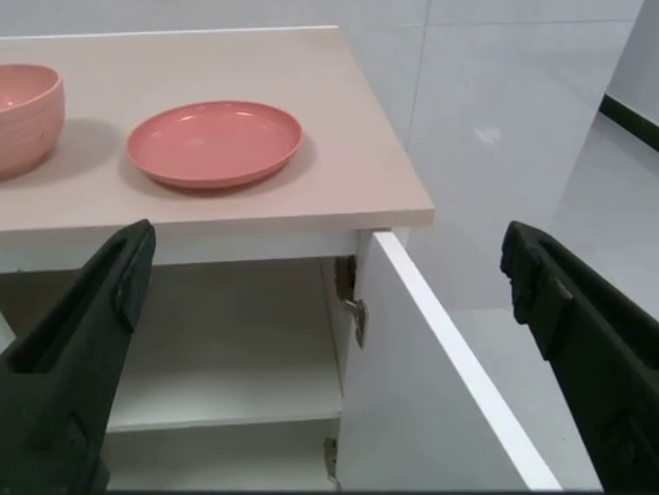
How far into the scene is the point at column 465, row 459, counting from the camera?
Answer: 0.288 m
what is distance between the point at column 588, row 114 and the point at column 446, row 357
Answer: 0.946 m
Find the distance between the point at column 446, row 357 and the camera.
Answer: 0.297 m
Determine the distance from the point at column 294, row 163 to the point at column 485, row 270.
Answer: 1.024 m
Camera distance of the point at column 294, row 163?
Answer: 0.428 m
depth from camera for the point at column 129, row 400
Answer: 0.622 m
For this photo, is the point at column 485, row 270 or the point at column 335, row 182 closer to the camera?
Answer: the point at column 335, row 182
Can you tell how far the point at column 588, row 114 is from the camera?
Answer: 1.027 m
